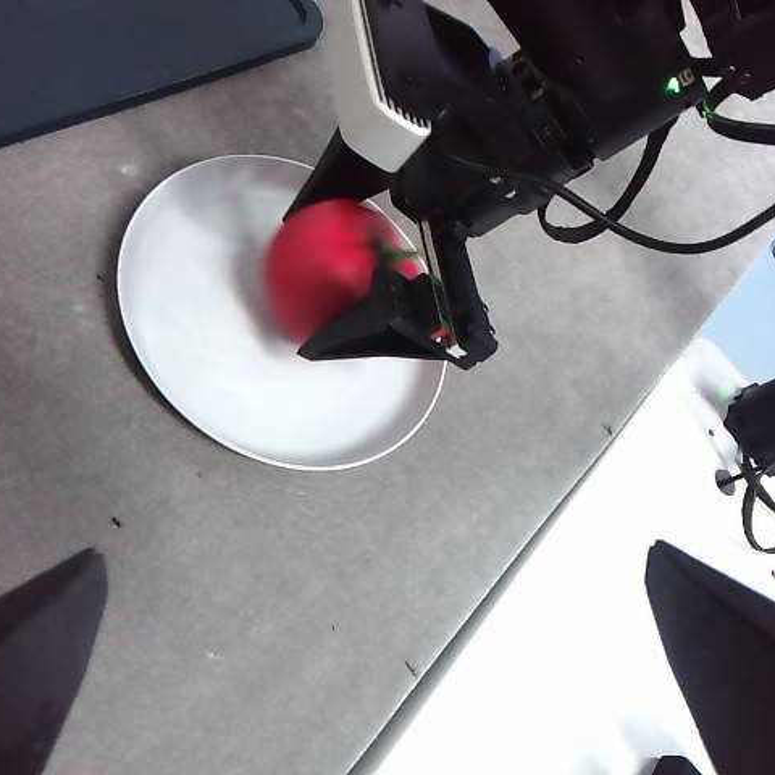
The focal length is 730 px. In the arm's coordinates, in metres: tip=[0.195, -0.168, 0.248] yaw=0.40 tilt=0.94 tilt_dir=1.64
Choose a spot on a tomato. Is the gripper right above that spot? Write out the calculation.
Tomato: pixel (320, 267)
Where the gripper would land: (158, 707)
Error right in the image: about 0.036 m
Error up in the image: about 0.185 m
Image right, in the arm's axes = (cos(yaw), sin(yaw)) = (cos(0.40), sin(0.40)) = (0.921, 0.389)
Image up, in the arm's axes = (-sin(yaw), cos(yaw)) = (-0.389, 0.921)
Move = error right * image right + error up * image up = 0.036 * (0.921, 0.389) + 0.185 * (-0.389, 0.921) = (-0.039, 0.184) m
New position = tip + move = (0.195, -0.168) + (-0.039, 0.184) = (0.156, 0.016) m
Distance to move = sqrt((-0.039)^2 + 0.184^2) = 0.188 m
Lined up (within 0.02 m)? 0.188 >= 0.02, so no
